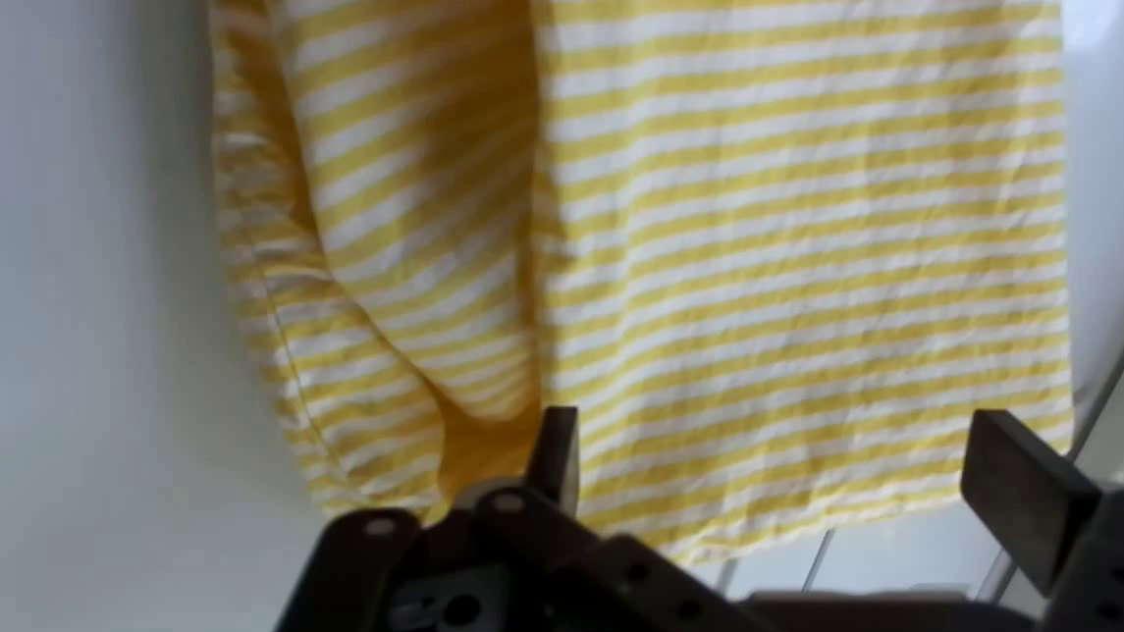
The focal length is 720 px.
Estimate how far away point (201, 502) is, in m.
0.205
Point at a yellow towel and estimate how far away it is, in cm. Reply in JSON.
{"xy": [682, 214], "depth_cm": 16.2}
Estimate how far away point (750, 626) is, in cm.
7.9
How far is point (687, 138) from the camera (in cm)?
15.5
